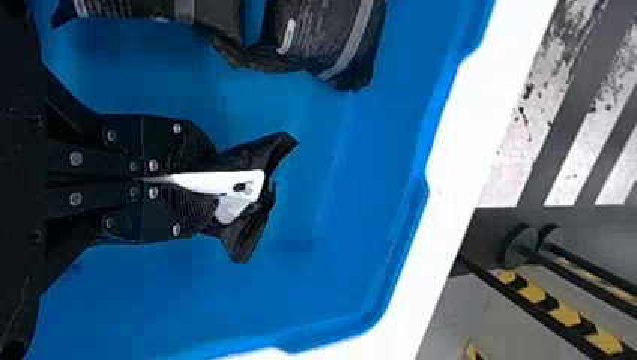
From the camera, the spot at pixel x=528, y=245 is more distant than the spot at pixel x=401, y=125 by 192.7cm.
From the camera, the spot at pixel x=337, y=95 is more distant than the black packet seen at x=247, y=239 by 5.0cm.
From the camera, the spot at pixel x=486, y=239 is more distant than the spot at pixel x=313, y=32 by 175.9cm.
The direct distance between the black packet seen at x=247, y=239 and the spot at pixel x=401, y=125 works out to 12.1cm.
